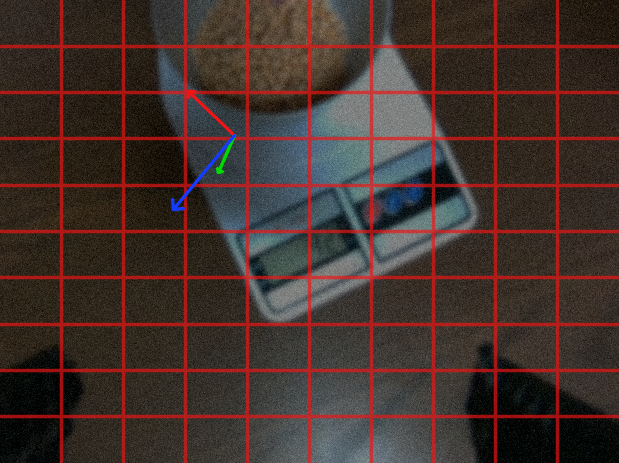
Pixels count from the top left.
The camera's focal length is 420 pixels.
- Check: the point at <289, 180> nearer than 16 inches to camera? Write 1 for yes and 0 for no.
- 1
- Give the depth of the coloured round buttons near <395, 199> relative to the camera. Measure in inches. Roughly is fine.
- 10 inches
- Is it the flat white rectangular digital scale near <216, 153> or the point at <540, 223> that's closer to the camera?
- The flat white rectangular digital scale near <216, 153>
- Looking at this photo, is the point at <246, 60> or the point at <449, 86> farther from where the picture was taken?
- The point at <449, 86>
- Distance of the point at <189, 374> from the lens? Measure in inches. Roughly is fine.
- 10 inches
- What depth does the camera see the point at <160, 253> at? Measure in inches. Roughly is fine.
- 11 inches
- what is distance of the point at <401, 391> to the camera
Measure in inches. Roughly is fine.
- 11 inches
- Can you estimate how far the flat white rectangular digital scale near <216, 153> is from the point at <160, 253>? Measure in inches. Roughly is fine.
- 3 inches
